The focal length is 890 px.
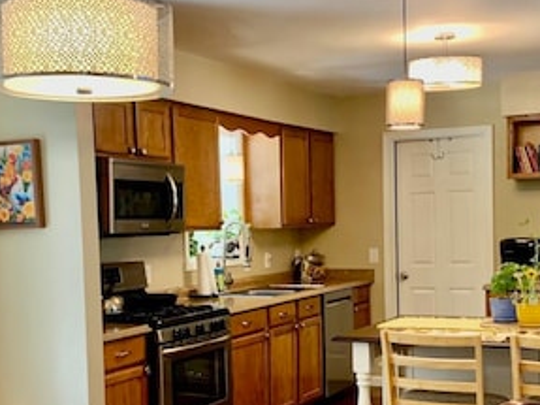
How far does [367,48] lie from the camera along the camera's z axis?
5352mm

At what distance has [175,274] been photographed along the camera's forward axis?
5.71 meters

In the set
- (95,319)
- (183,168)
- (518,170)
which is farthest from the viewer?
(518,170)

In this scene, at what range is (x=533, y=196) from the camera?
260 inches

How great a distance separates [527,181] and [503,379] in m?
3.19

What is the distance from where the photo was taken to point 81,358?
3.98 meters

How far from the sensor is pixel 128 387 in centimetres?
430

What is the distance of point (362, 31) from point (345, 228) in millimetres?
2692

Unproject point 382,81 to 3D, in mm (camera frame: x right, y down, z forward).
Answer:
(821, -865, 6610)

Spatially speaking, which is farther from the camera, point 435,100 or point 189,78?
point 435,100

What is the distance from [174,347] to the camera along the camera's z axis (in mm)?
4584

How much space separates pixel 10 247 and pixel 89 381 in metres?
0.72

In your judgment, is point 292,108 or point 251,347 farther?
point 292,108

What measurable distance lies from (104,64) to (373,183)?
5.45 m

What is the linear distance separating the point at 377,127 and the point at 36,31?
5.49m

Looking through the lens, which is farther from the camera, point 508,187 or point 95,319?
point 508,187

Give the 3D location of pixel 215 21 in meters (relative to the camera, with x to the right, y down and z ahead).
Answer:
(-0.27, -0.90, 4.60)

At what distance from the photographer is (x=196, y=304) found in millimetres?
5297

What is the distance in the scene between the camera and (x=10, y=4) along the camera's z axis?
194cm

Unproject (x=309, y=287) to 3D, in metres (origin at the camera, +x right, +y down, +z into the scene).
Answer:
(0.30, 0.64, 6.72)

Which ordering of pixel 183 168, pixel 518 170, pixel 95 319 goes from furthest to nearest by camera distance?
pixel 518 170 > pixel 183 168 > pixel 95 319

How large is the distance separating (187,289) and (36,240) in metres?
1.81

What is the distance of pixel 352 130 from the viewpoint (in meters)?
7.33
